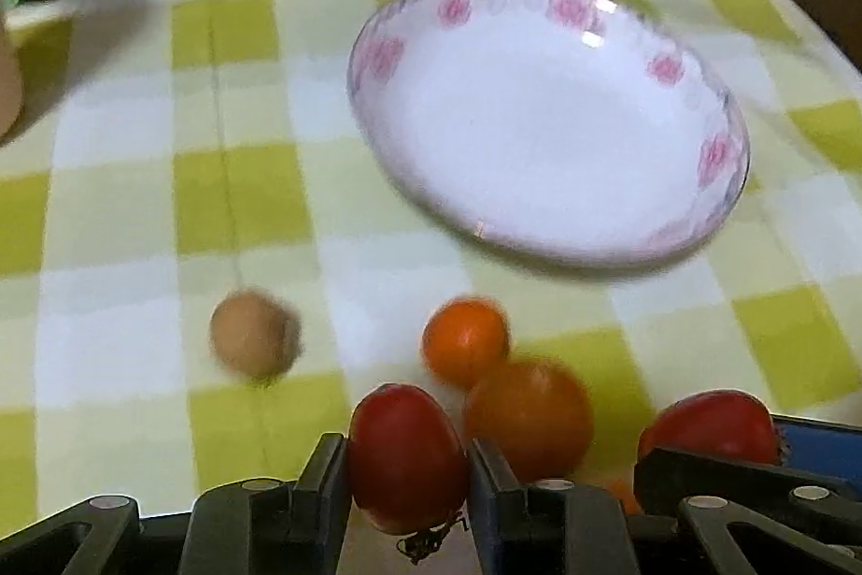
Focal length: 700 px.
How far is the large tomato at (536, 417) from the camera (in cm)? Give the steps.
Actual size ≈ 4.1 cm
Edge pixels: (483, 376), (585, 456)
Size in the image = sqrt((585 - 483)^2 + (456 - 376)^2) = 130 px
Depth = focal length * actual size / size in the image = 700 * 4.1 / 130 = 22.1 cm
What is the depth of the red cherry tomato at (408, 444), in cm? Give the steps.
Actual size ≈ 3.2 cm
Edge pixels: (408, 384), (408, 535)
Size in the image = 535 - 384 = 151 px
Depth = focal length * actual size / size in the image = 700 * 3.2 / 151 = 14.8 cm
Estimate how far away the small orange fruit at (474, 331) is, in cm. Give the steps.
Actual size ≈ 3.1 cm
Edge pixels: (430, 371), (499, 309)
Size in the image = sqrt((499 - 430)^2 + (371 - 309)^2) = 93 px
Depth = focal length * actual size / size in the image = 700 * 3.1 / 93 = 23.3 cm
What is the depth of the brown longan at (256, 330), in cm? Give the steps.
Actual size ≈ 2.9 cm
Edge pixels: (234, 376), (273, 297)
Size in the image = sqrt((273 - 234)^2 + (376 - 297)^2) = 88 px
Depth = focal length * actual size / size in the image = 700 * 2.9 / 88 = 23.1 cm
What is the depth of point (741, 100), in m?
0.35
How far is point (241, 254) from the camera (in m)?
0.27
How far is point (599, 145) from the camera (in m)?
0.31
